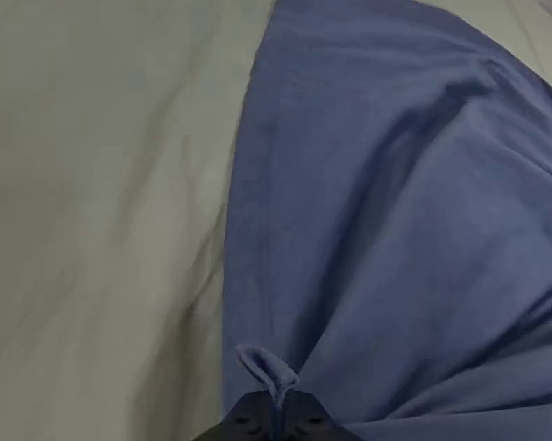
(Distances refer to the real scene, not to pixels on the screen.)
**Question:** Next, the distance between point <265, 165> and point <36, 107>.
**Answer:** ~129 mm.

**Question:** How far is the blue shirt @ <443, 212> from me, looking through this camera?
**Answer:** ~206 mm.

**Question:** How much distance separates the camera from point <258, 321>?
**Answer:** ~158 mm.

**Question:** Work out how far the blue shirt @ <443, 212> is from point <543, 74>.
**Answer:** ~392 mm.

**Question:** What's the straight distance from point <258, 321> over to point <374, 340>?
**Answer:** ~50 mm.

